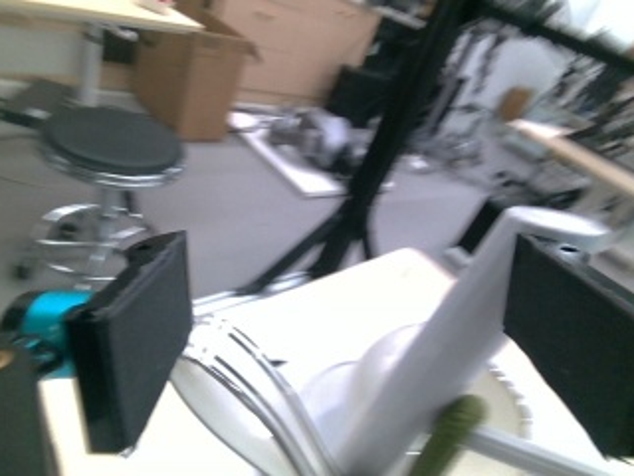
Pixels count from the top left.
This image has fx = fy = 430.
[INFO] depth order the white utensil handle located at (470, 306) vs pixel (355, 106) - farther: Pixel (355, 106).
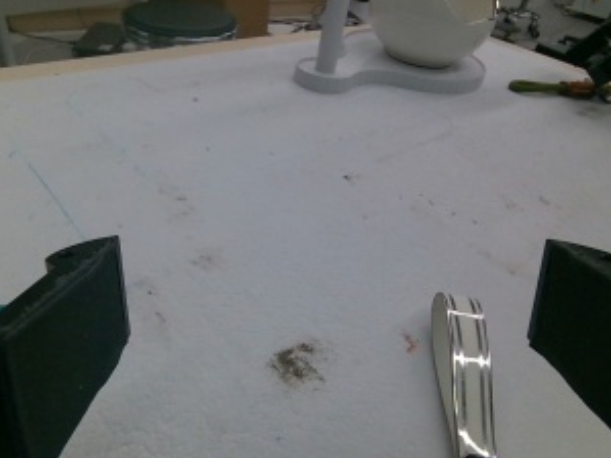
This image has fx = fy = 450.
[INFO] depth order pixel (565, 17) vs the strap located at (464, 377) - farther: Pixel (565, 17).
